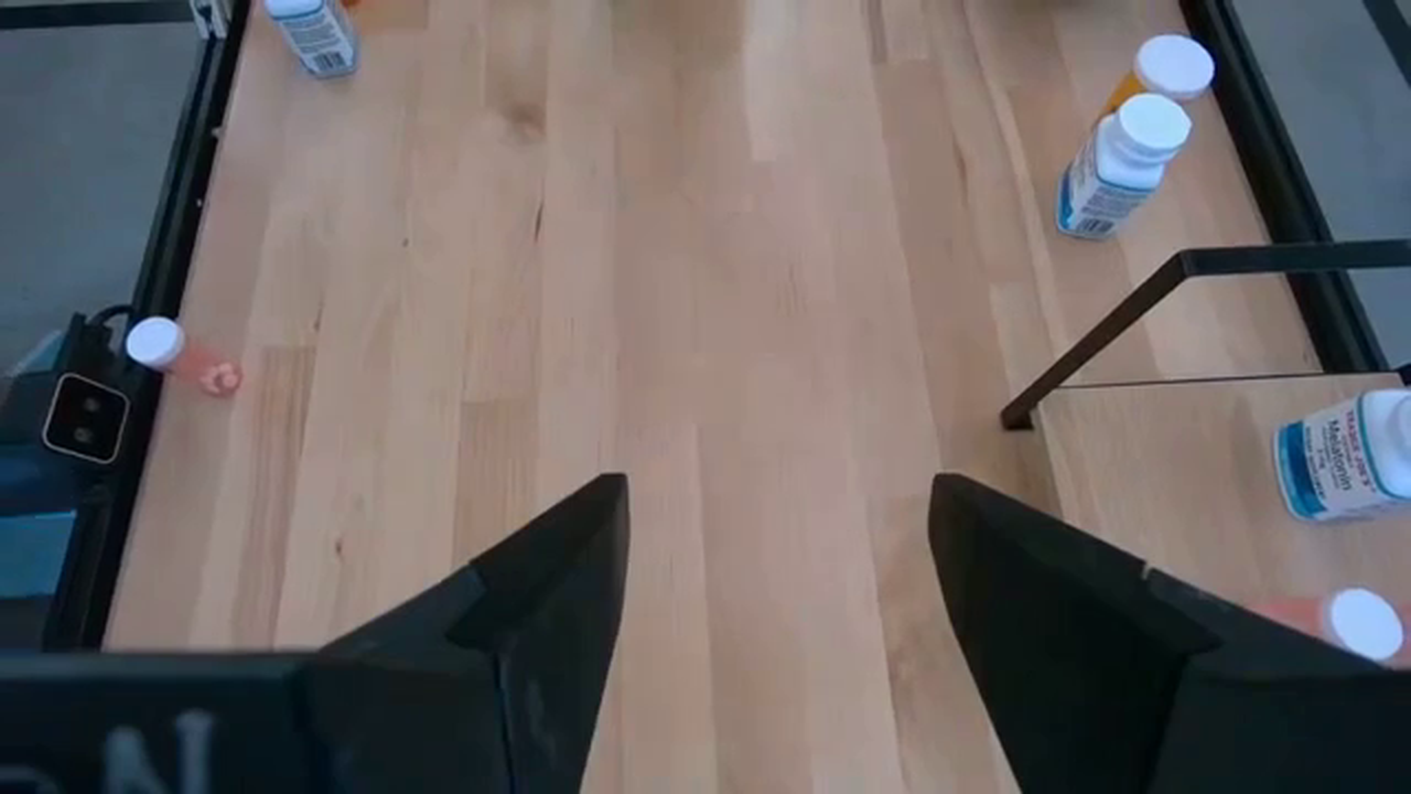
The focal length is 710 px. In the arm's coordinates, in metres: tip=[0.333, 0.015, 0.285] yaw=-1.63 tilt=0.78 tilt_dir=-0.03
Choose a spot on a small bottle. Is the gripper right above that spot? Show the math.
Small bottle: pixel (1114, 175)
Where the gripper would land: (734, 652)
Gap right in the picture: about 0.224 m
Gap up in the picture: about 0.259 m
Picture right, in the arm's axes = (cos(yaw), sin(yaw)) = (cos(-1.63), sin(-1.63)) = (-0.059, -0.998)
Picture up, in the arm's axes = (-sin(yaw), cos(yaw)) = (0.998, -0.059)
Move = gap right * picture right + gap up * picture up = 0.224 * (-0.059, -0.998) + 0.259 * (0.998, -0.059) = (0.245, -0.239) m
New position = tip + move = (0.333, 0.015) + (0.245, -0.239) = (0.578, -0.224) m
Length of the move = sqrt(0.245^2 + (-0.239)^2) = 0.342 m
Lined up (within 0.02 m)? 0.342 >= 0.02, so no
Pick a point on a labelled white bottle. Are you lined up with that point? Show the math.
Labelled white bottle: pixel (1339, 451)
Where the gripper would land: (734, 652)
Gap right in the picture: about 0.277 m
Gap up in the picture: about 0.082 m
Picture right, in the arm's axes = (cos(yaw), sin(yaw)) = (cos(-1.63), sin(-1.63)) = (-0.059, -0.998)
Picture up, in the arm's axes = (-sin(yaw), cos(yaw)) = (0.998, -0.059)
Move = gap right * picture right + gap up * picture up = 0.277 * (-0.059, -0.998) + 0.082 * (0.998, -0.059) = (0.065, -0.281) m
New position = tip + move = (0.333, 0.015) + (0.065, -0.281) = (0.398, -0.266) m
Length of the move = sqrt(0.065^2 + (-0.281)^2) = 0.288 m
Lined up (within 0.02 m)? 0.288 >= 0.02, so no
